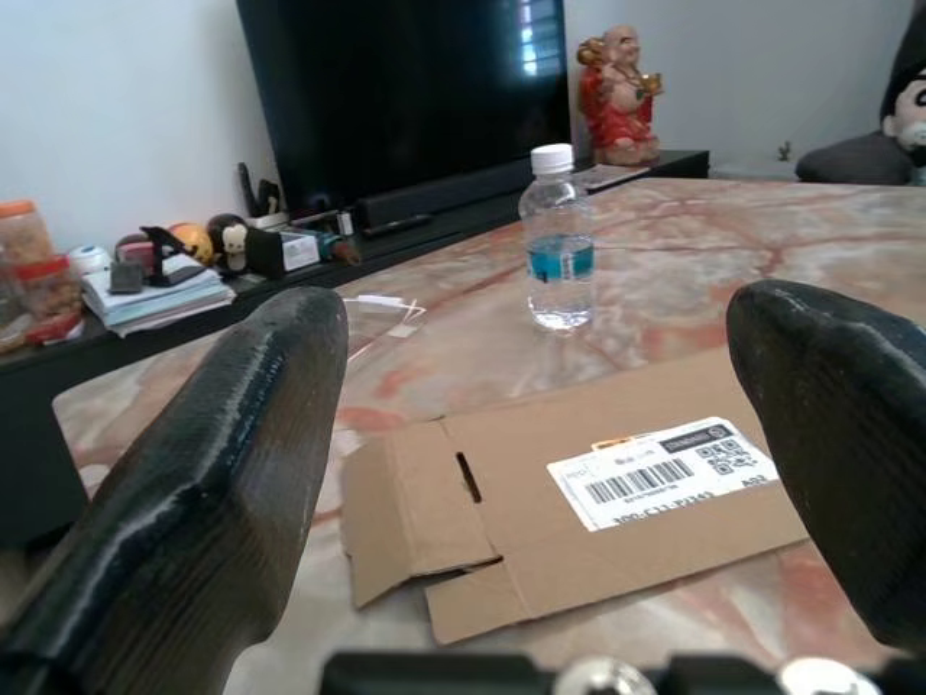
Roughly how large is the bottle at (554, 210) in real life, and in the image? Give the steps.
Real size: about 13.4 cm
Opposite edges: (547, 145), (567, 329)
Size in the image = sqrt((567 - 547)^2 + (329 - 145)^2) = 185 px
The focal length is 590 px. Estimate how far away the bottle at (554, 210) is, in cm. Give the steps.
Depth = focal length * real size / size in the image = 590 * 13.4 / 185 = 42.7 cm
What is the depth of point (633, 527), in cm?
24.2
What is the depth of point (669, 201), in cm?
75.8
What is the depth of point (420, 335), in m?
0.47
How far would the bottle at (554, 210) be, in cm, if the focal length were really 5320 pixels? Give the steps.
Depth = focal length * real size / size in the image = 5320 * 13.4 / 185 = 385.3 cm
